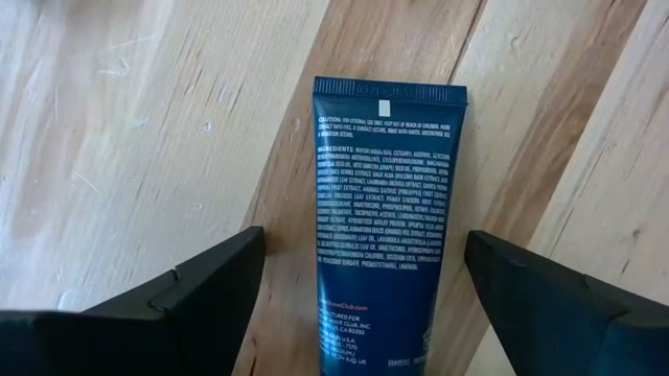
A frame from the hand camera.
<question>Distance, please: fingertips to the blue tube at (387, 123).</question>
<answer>0.041 meters</answer>
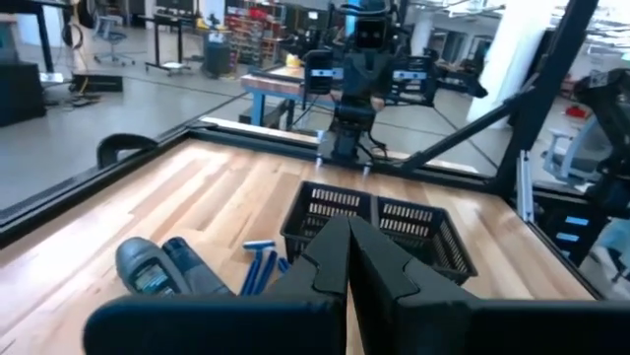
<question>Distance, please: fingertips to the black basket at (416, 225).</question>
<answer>0.409 meters</answer>
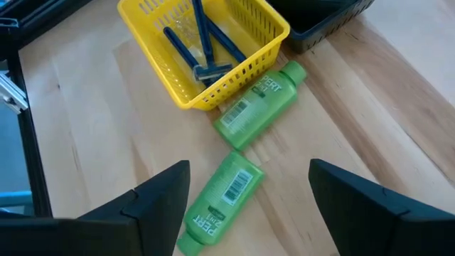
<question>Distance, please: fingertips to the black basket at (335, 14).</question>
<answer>0.153 meters</answer>
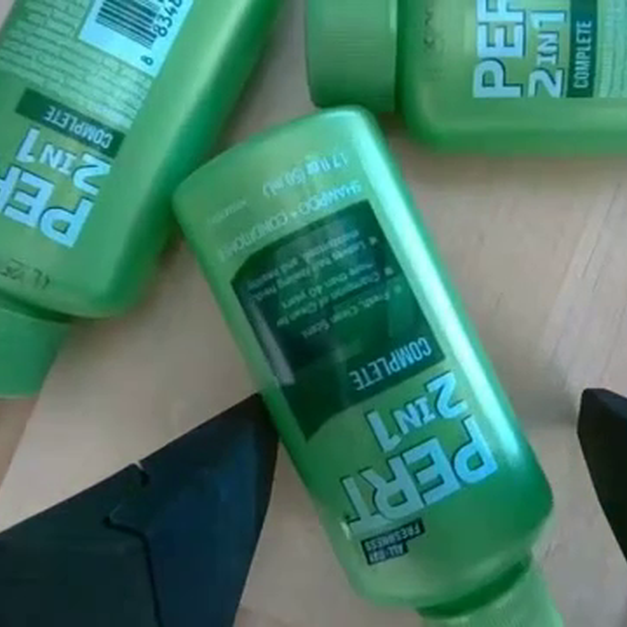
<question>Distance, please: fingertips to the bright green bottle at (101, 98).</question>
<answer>0.079 meters</answer>
